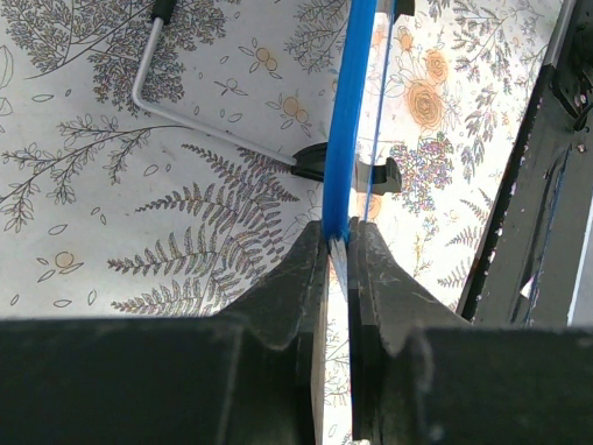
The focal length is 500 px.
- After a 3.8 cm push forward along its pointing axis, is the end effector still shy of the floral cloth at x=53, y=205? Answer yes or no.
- yes
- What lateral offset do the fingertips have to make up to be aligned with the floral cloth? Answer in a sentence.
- I need to move sideways to line up with the floral cloth, and the move is 13.5 cm left.
